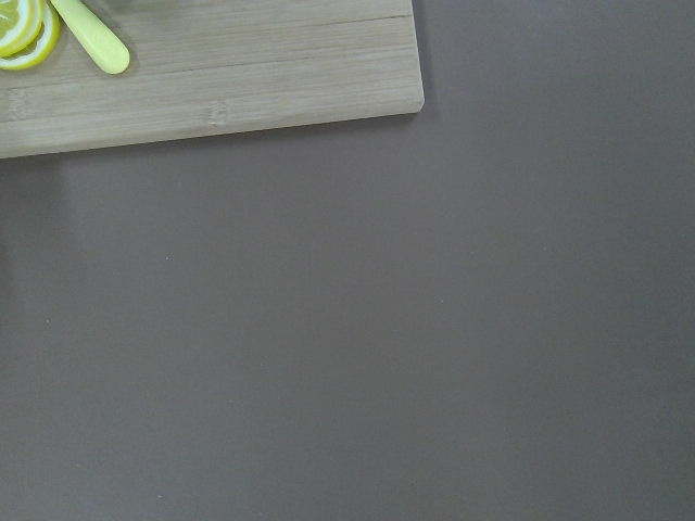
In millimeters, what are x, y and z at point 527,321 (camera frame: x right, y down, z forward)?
(130, 42, 368)

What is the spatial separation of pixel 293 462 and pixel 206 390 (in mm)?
79

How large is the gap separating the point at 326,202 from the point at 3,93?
22.7 cm

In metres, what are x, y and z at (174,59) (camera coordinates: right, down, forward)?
(-0.118, -0.139, 0.342)

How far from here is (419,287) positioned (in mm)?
364

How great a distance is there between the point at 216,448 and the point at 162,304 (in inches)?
4.23

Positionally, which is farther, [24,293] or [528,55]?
[528,55]

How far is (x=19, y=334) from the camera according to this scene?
1.138 feet

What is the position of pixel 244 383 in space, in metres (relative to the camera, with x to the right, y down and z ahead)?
(-0.072, 0.084, 0.354)

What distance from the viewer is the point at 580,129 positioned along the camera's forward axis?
14.72 inches

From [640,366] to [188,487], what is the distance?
336mm

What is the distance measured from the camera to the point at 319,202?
36.1cm

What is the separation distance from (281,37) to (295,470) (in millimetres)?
301

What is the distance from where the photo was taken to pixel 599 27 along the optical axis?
0.38m

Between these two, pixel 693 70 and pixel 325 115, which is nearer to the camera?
pixel 325 115

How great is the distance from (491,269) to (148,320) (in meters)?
0.25

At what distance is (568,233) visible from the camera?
37.1 centimetres

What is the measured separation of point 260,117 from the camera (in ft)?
1.13

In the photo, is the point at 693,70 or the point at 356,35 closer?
the point at 356,35

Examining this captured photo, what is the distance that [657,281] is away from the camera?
1.227ft

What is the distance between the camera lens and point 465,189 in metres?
0.37
